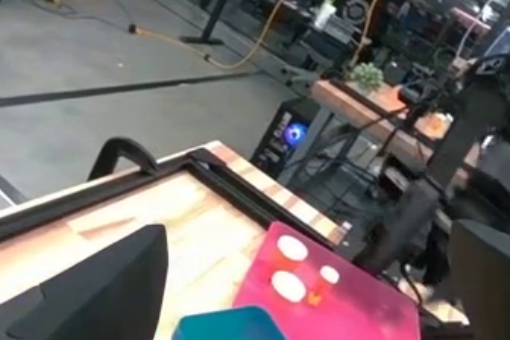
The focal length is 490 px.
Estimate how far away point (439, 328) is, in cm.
79.1
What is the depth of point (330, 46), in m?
3.852
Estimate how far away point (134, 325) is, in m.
0.087
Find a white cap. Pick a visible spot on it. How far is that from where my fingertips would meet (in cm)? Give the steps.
Where the fingertips would meet: at (307, 243), depth ≈ 11.0 cm
White cap: at (284, 281), depth ≈ 63.8 cm
Forward = object depth - fingertip depth = 63.8 - 11.0 = 52.8 cm
Right of the fingertips ≈ 2.0 cm
Down from the fingertips ≈ 14.1 cm
Total distance = sqrt(forward^2 + right^2 + down^2) = sqrt(52.8^2 + 2.0^2 + 14.1^2) = 54.7 cm
